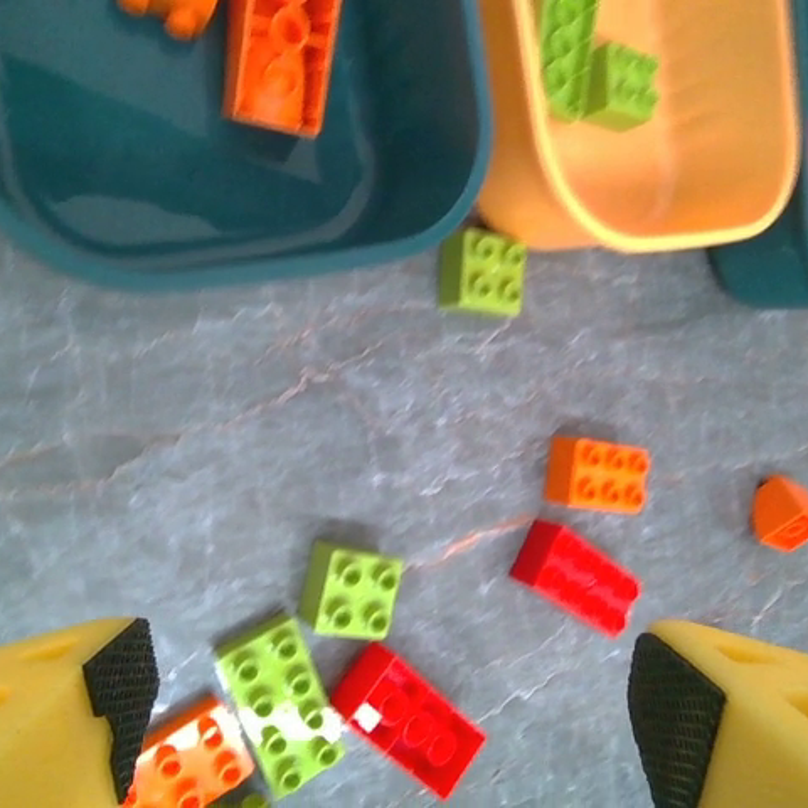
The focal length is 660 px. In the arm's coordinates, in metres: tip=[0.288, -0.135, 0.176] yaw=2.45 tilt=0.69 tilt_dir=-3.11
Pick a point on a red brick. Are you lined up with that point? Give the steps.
Red brick: pixel (409, 728)
Going straight down, the gripper lands at: (153, 502)
Gap right in the image ≈ 0.093 m
Gap up in the image ≈ -0.098 m
Image right, in the arm's axes = (cos(yaw), sin(yaw)) = (cos(2.45), sin(2.45)) = (-0.770, 0.638)
Image up, in the arm's axes = (-sin(yaw), cos(yaw)) = (-0.638, -0.770)
Move = gap right * image right + gap up * image up = 0.093 * (-0.770, 0.638) + (-0.098) * (-0.638, -0.770) = (-0.009, 0.135) m
Target = tip + move = (0.288, -0.135) + (-0.009, 0.135) = (0.279, 0.000) m
Distance to move = sqrt((-0.009)^2 + 0.135^2) = 0.135 m
Lined up (within 0.02 m)? 0.135 >= 0.02, so no
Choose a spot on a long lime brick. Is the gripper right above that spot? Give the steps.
Long lime brick: pixel (276, 726)
Going straight down, the gripper lands at: (153, 502)
Gap right in the image ≈ 0.040 m
Gap up in the image ≈ -0.088 m
Image right, in the arm's axes = (cos(yaw), sin(yaw)) = (cos(2.45), sin(2.45)) = (-0.770, 0.638)
Image up, in the arm's axes = (-sin(yaw), cos(yaw)) = (-0.638, -0.770)
Move = gap right * image right + gap up * image up = 0.040 * (-0.770, 0.638) + (-0.088) * (-0.638, -0.770) = (0.025, 0.093) m
Target = tip + move = (0.288, -0.135) + (0.025, 0.093) = (0.313, -0.042) m
Distance to move = sqrt(0.025^2 + 0.093^2) = 0.096 m
Lined up (within 0.02 m)? 0.096 >= 0.02, so no
